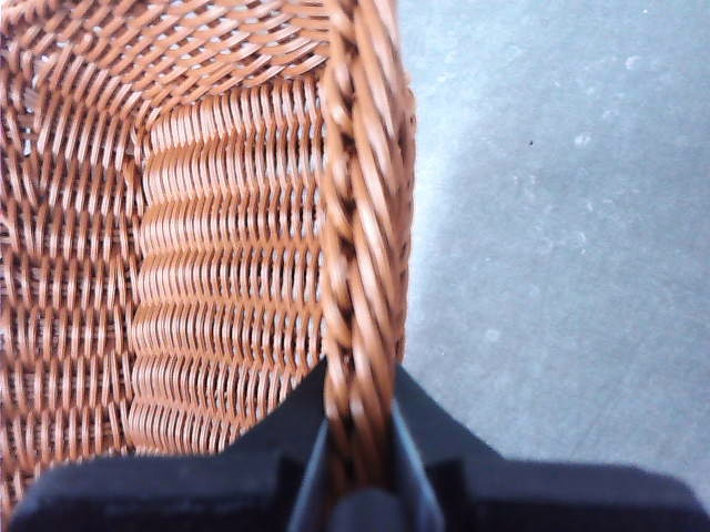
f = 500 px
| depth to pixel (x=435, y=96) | 0.497 meters. |
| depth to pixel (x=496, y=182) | 0.436 meters. |
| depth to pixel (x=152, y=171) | 0.260 meters. |
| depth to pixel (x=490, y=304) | 0.397 meters. |
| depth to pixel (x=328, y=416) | 0.100 meters. |
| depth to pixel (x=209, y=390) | 0.223 meters. |
